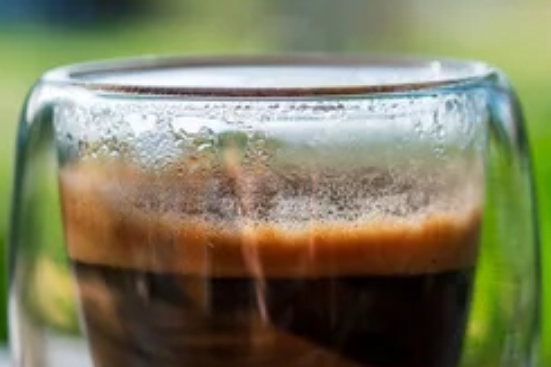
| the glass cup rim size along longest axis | 56 mm |
